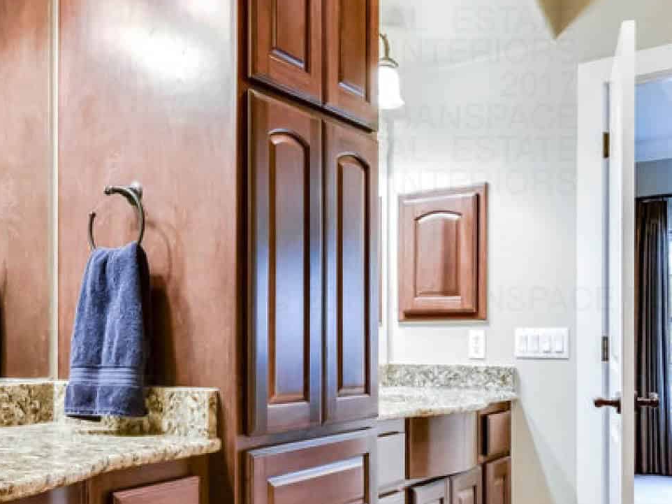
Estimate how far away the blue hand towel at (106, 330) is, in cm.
164.6
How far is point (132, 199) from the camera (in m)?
1.720
